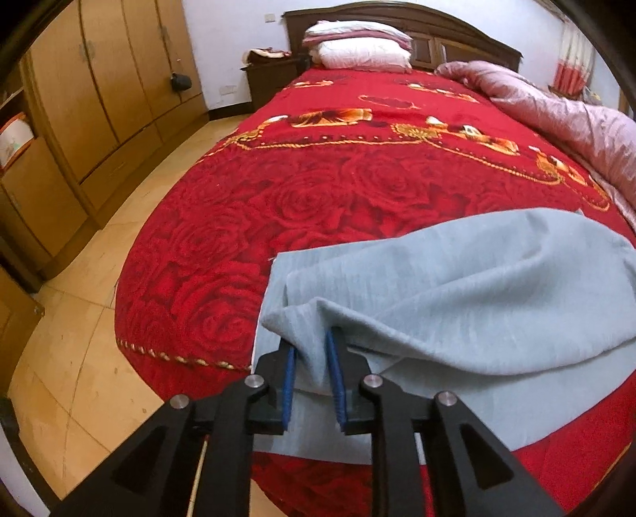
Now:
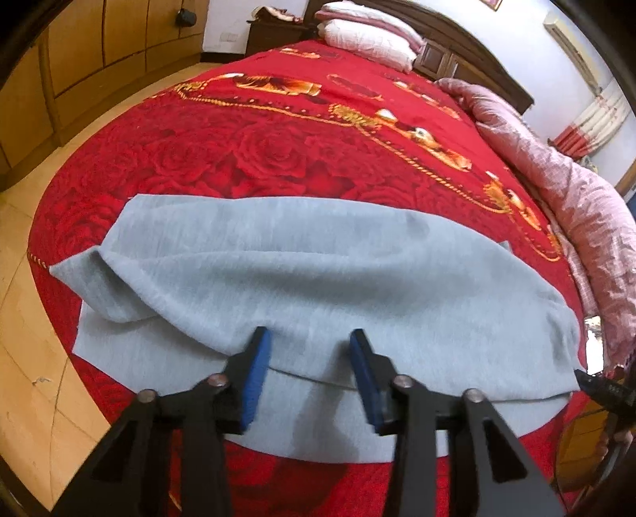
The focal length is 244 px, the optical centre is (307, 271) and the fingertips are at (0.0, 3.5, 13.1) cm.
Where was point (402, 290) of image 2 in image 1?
[550, 278]
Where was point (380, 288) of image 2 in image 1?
[540, 282]
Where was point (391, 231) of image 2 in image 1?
[525, 231]
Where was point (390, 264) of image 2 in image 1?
[542, 258]
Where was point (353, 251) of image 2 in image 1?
[508, 258]
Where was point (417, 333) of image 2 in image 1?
[559, 311]
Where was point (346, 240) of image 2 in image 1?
[500, 250]
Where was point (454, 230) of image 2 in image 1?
[558, 216]
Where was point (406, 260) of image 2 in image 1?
[548, 252]
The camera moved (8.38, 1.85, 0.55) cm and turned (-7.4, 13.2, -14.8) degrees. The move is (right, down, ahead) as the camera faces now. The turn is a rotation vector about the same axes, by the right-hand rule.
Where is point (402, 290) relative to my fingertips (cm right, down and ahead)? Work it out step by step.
In image 1: (550, 278)
Lens distortion: too large to triangulate
Depth: about 14.4 cm
Right of the camera: about 5.9 cm
Down from the camera: about 1.2 cm
Offset = (right, down, depth) - fingertips = (5.9, 1.2, 14.4) - (0.0, 3.5, 13.1) = (5.9, -2.3, 1.3) cm
Would closing now pinch that exact spot? no
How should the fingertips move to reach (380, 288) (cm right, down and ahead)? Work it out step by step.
In image 1: (540, 282)
Lens distortion: too large to triangulate
Depth: about 14.0 cm
Right of the camera = (x - centre x) * depth / focal length = (380 - 307) * 14.0 / 244 = 4.2 cm
Down from the camera = (y - centre y) * depth / focal length = (288 - 271) * 14.0 / 244 = 1.0 cm
Offset = (right, down, depth) - fingertips = (4.2, 1.0, 14.0) - (0.0, 3.5, 13.1) = (4.2, -2.5, 0.9) cm
Would closing now pinch that exact spot? no
